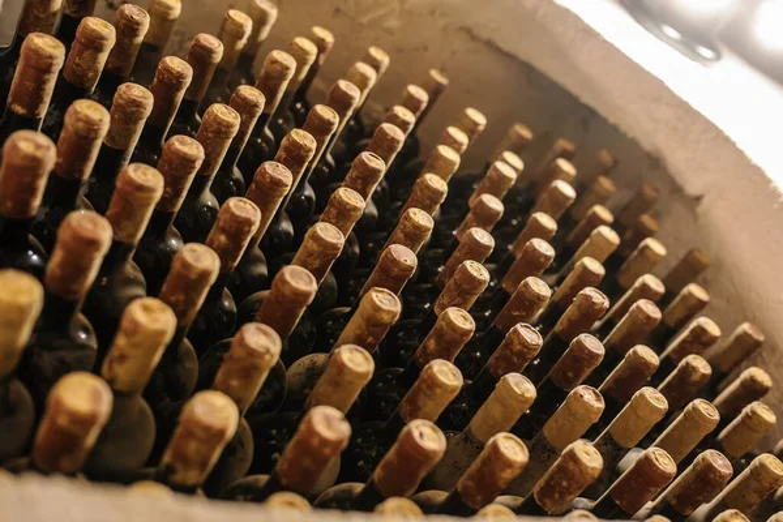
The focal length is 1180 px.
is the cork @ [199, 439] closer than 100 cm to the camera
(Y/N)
Y
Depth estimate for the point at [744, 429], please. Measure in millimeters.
883 mm
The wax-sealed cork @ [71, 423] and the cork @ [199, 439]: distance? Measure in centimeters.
6.7 cm
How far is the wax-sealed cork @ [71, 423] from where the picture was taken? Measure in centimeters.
56.5 cm
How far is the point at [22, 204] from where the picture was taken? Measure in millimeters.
648 mm
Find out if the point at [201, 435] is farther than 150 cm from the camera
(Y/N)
N
